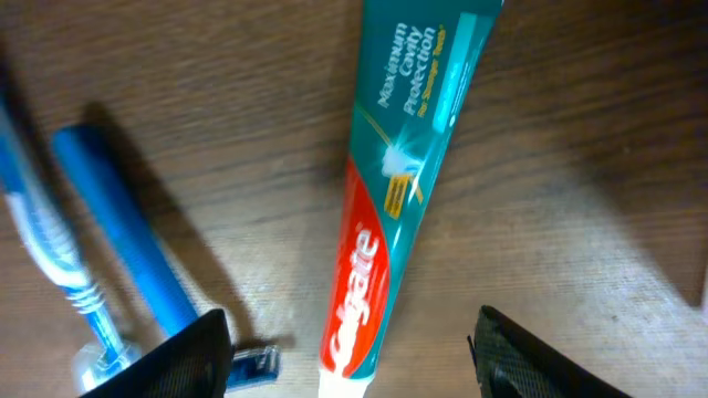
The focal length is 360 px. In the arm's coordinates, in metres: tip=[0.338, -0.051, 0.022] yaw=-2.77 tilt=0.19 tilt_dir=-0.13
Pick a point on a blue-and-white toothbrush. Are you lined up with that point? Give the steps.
Blue-and-white toothbrush: at (48, 237)
Where the gripper would land: (358, 300)
Offset right in the image ≈ -0.115 m
Offset up in the image ≈ 0.006 m
Image right, in the arm's axes = (cos(yaw), sin(yaw)) = (cos(-2.77), sin(-2.77)) = (-0.932, -0.363)
Image up, in the arm's axes = (-sin(yaw), cos(yaw)) = (0.363, -0.932)
Move = offset right × image right + offset up × image up = -0.115 × (-0.932, -0.363) + 0.006 × (0.363, -0.932) = (0.109, 0.036) m
Goal = tip + move = (0.338, -0.051) + (0.109, 0.036) = (0.447, -0.015) m
Length of the move = √(0.109² + 0.036²) = 0.115 m
Lined up (within 0.02 m)? 0.115 ≥ 0.02, so no
